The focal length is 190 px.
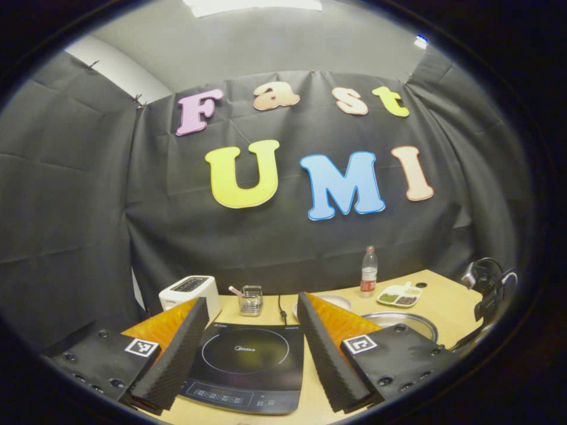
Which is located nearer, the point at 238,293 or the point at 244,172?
the point at 238,293

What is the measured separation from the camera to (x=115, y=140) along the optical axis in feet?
2.390

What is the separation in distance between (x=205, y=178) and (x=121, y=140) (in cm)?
71.5

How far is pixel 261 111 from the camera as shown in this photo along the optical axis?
0.866 meters

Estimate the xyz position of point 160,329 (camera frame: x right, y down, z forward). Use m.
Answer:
(-0.068, 0.080, 0.073)

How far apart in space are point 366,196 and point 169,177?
38.79 inches

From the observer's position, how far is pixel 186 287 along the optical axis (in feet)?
1.758

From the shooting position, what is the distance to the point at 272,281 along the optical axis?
815 millimetres

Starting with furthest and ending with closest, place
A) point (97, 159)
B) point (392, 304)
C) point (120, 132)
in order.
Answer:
point (120, 132) > point (97, 159) > point (392, 304)

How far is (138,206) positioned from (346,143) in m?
1.166

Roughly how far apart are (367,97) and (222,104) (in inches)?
34.47

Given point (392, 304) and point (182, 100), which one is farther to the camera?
point (182, 100)

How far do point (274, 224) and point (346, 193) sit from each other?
0.369 metres

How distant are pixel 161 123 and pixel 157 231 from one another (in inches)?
30.75

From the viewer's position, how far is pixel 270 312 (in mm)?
636

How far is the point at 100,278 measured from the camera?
51.2 centimetres

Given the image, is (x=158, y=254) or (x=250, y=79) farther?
(x=250, y=79)

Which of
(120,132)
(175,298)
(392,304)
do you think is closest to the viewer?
(175,298)

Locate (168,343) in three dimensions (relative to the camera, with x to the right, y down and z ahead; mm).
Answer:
(-55, 79, 61)

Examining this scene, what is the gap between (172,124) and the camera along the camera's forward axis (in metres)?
0.872

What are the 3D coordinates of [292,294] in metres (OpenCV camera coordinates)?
(0.057, 0.431, 0.810)

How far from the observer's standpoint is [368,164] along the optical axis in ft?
2.746

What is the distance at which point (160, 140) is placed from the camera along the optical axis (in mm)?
860
